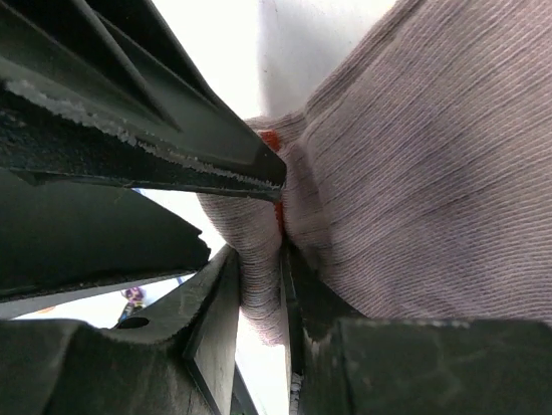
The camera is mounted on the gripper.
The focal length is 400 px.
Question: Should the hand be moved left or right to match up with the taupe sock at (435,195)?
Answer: right

